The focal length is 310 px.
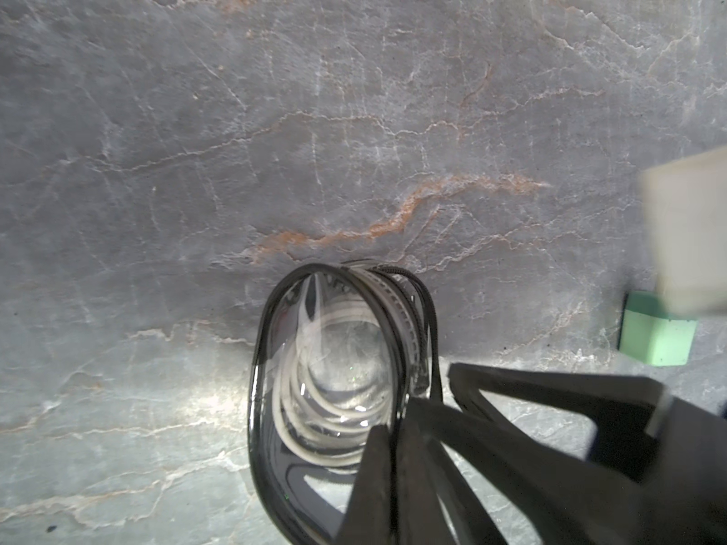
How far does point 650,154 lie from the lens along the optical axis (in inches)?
8.09

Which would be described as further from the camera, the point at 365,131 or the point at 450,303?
the point at 450,303

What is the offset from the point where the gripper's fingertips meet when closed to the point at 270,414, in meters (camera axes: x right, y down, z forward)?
(-0.047, 0.009, 0.041)

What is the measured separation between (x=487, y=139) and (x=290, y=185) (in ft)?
0.367

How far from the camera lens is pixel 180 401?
144 millimetres

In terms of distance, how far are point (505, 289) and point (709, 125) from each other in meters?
0.220

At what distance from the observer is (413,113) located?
15.6cm

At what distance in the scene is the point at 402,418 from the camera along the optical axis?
0.311ft

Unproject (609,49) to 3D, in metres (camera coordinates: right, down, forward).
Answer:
(0.159, -0.135, 0.185)

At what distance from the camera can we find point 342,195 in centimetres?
15.2

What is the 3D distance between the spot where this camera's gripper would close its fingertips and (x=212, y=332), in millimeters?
92

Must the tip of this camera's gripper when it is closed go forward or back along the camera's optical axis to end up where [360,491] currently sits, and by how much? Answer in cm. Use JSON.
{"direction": "back", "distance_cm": 2.8}

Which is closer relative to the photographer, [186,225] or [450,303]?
[186,225]

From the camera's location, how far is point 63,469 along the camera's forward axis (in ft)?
0.443

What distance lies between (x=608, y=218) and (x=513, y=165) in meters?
0.089

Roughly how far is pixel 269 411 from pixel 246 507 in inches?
2.30

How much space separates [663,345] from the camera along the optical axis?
19.8 centimetres

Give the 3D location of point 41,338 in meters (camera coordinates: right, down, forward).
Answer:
(-0.124, 0.024, 0.128)

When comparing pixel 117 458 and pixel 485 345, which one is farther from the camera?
pixel 485 345

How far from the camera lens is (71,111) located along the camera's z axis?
122 mm

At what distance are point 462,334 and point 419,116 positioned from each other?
0.383 ft

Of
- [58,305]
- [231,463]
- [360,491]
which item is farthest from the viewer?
[231,463]

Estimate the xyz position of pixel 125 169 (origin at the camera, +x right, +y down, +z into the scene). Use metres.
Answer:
(-0.094, -0.038, 0.128)

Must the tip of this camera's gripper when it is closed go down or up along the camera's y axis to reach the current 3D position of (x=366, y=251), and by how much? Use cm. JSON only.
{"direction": "up", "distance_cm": 6.0}

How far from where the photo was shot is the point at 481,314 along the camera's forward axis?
0.595ft

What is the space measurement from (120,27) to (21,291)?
3.97 inches

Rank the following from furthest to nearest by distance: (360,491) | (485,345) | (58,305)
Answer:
1. (485,345)
2. (58,305)
3. (360,491)
